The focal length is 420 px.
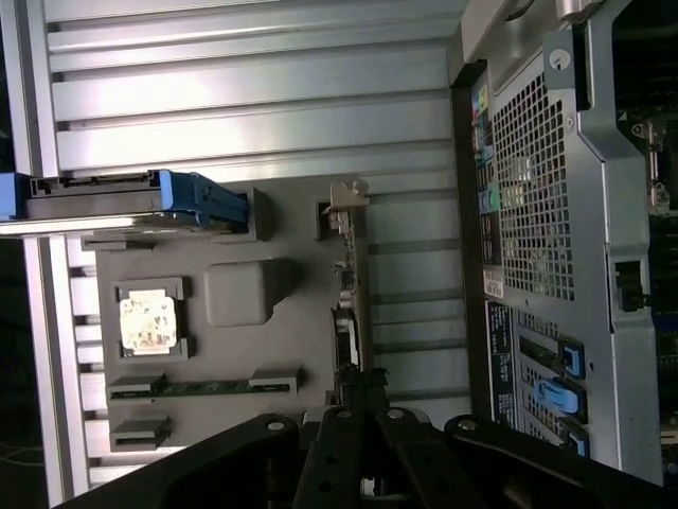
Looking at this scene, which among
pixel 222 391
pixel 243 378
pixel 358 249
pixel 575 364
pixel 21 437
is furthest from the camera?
pixel 21 437

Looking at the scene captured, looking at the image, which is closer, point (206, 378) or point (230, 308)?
point (230, 308)

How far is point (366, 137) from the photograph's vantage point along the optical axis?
0.33 meters

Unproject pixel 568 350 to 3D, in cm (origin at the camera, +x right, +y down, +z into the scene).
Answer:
(10.6, 4.2, 19.0)

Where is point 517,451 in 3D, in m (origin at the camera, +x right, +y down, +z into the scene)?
(0.039, 0.041, 0.090)

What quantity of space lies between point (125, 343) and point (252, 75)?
23.2cm

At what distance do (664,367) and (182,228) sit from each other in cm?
35.3

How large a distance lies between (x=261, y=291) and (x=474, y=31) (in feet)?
0.66

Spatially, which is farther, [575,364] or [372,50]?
[372,50]

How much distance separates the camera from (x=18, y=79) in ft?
1.12

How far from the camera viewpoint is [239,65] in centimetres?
33.1

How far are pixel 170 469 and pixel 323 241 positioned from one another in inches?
10.12

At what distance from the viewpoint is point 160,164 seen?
0.34 m

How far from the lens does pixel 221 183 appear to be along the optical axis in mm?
332

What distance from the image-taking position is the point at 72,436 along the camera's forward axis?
34.9 centimetres

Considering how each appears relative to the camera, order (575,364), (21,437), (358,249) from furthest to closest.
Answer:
1. (21,437)
2. (358,249)
3. (575,364)

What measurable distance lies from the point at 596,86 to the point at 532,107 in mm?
42

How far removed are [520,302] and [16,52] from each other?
0.43 metres

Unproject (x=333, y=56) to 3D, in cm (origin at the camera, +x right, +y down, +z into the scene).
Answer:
(-0.4, -16.0, 32.7)

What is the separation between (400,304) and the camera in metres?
0.33

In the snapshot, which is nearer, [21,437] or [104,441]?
[104,441]

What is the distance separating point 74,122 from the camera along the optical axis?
1.118 feet

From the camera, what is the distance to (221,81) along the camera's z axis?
0.33 m
